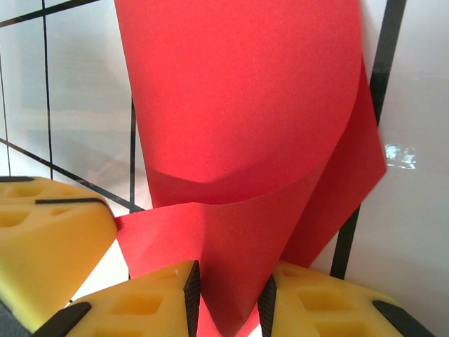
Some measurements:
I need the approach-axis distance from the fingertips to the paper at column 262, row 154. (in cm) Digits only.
1.1
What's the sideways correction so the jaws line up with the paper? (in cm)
1.0 right
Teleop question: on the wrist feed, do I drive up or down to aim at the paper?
up
